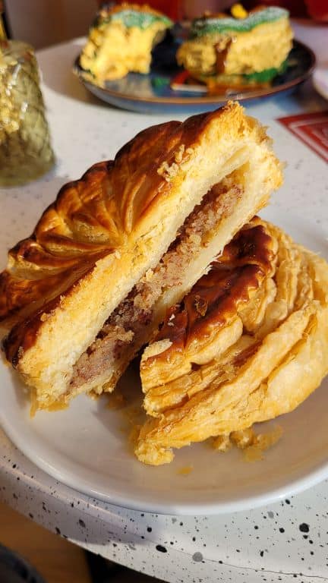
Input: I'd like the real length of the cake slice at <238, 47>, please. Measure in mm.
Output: 99 mm
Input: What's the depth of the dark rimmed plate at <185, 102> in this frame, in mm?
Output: 595 mm
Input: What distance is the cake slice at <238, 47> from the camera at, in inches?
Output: 25.3 in
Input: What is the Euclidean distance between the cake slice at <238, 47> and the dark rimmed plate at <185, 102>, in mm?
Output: 87 mm
